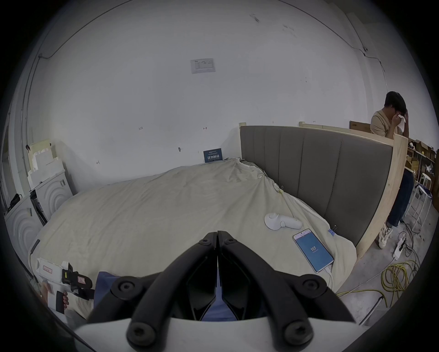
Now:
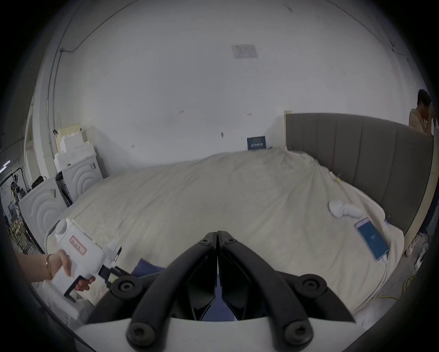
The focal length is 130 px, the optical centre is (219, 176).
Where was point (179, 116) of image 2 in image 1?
[138, 132]
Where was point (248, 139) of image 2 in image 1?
[205, 152]
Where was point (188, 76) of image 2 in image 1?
[148, 92]
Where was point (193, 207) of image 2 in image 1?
[145, 224]
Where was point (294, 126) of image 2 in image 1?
[246, 138]
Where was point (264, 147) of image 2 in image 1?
[220, 159]
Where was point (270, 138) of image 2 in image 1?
[226, 150]
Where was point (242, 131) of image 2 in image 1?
[198, 145]
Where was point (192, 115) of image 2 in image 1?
[151, 131]
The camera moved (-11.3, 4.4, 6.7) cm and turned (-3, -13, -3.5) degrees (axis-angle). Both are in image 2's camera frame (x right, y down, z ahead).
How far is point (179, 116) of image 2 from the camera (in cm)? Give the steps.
Same point in image 1: (138, 132)
Lens distortion: too large to triangulate
Depth by eye ≈ 107.4 cm
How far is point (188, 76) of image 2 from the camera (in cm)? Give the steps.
Same point in image 1: (148, 92)
Lens distortion: too large to triangulate
Depth by eye ≈ 92.0 cm
